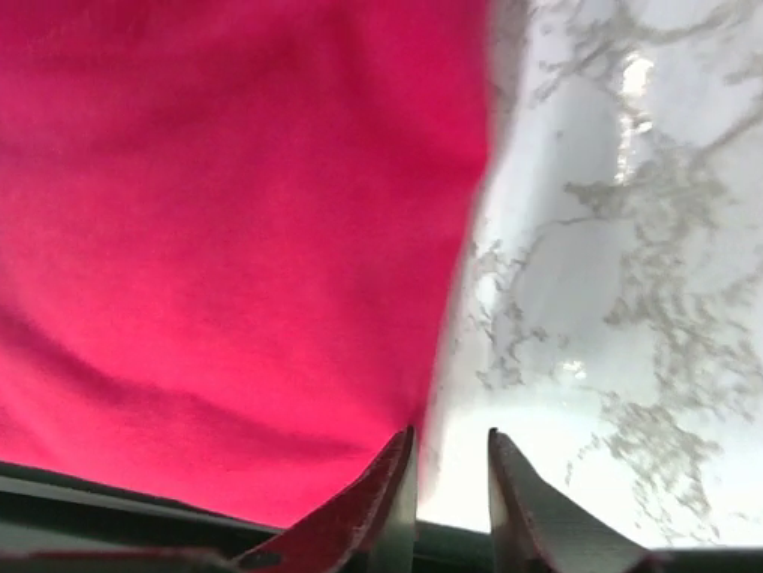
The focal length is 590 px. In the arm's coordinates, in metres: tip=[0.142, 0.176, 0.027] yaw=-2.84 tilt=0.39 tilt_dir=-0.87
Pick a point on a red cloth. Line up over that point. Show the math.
Red cloth: pixel (229, 184)
Going straight down, the gripper lands at: (462, 401)
Gap right in the image ~ -0.053 m
Gap up in the image ~ 0.062 m
Image right, in the arm's axes = (cos(yaw), sin(yaw)) = (cos(-2.84), sin(-2.84)) = (-0.955, -0.297)
Image up, in the arm's axes = (-sin(yaw), cos(yaw)) = (0.297, -0.955)
Move = gap right * image right + gap up * image up = -0.053 * (-0.955, -0.297) + 0.062 * (0.297, -0.955) = (0.069, -0.043) m
Goal = tip + move = (0.142, 0.176) + (0.069, -0.043) = (0.211, 0.133) m
Distance to move = sqrt(0.069**2 + (-0.043)**2) = 0.081 m
Lined up before moving (within 0.02 m)? 0.081 >= 0.02, so no
